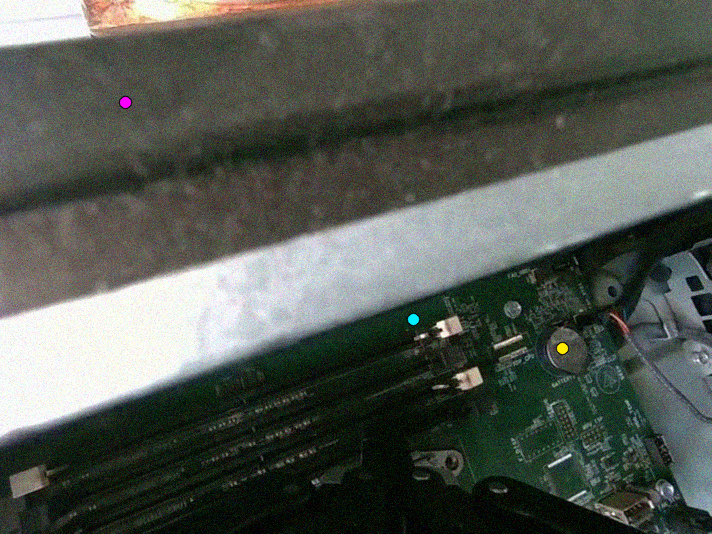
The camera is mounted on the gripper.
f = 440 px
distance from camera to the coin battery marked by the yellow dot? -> 18.9 centimetres
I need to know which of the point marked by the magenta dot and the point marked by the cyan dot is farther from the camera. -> the point marked by the cyan dot
